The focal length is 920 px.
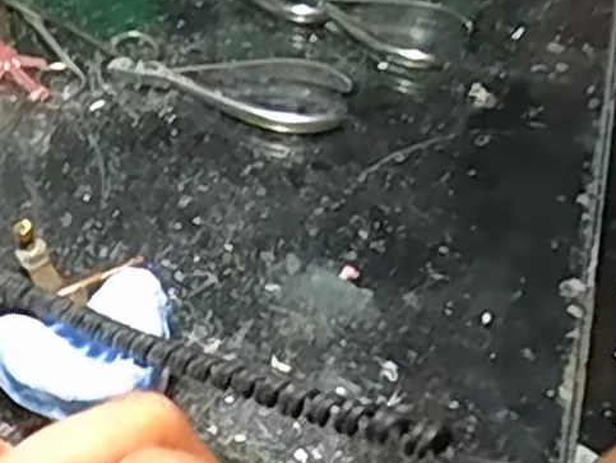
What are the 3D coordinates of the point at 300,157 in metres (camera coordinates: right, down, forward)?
(-0.005, -0.035, 0.455)

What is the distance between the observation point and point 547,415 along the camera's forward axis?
362 millimetres

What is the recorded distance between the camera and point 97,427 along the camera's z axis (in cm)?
14.0

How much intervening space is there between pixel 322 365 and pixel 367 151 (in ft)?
0.452

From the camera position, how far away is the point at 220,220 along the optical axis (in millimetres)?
418

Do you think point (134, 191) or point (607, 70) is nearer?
point (134, 191)

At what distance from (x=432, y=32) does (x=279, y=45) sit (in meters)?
0.087

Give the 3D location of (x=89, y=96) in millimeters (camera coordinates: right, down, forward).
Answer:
(-113, -70, 472)

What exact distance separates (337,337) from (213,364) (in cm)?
10.1

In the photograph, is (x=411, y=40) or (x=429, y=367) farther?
(x=411, y=40)

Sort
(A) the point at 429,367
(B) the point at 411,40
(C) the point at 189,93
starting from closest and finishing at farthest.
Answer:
(A) the point at 429,367 → (C) the point at 189,93 → (B) the point at 411,40

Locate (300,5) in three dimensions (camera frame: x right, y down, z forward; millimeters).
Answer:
(-6, -128, 538)

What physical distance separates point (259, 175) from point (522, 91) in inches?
6.12

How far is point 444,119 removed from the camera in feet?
1.598

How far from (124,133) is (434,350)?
0.188 metres

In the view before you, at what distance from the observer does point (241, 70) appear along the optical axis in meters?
0.492

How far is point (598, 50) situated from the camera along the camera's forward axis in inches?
21.29

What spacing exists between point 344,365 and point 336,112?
159 mm

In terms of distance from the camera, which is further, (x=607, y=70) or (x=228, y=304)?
(x=607, y=70)

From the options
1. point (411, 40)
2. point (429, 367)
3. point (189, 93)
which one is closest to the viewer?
point (429, 367)

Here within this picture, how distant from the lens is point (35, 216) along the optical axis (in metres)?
0.408

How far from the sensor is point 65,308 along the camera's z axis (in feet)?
1.040

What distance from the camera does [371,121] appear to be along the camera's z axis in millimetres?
482
